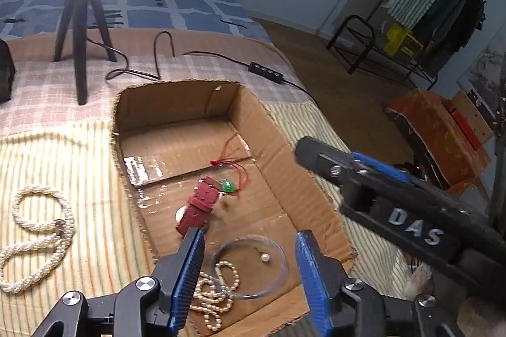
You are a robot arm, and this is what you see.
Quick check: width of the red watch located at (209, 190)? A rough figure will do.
Probably around 2 centimetres.
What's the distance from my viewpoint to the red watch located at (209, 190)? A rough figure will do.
Depth: 21 centimetres.
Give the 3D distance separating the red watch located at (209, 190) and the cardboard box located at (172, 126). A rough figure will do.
Roughly 13 centimetres in a straight line.
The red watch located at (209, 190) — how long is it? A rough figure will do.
Approximately 5 centimetres.
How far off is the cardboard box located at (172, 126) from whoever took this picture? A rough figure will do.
It's roughly 31 centimetres from the lens.
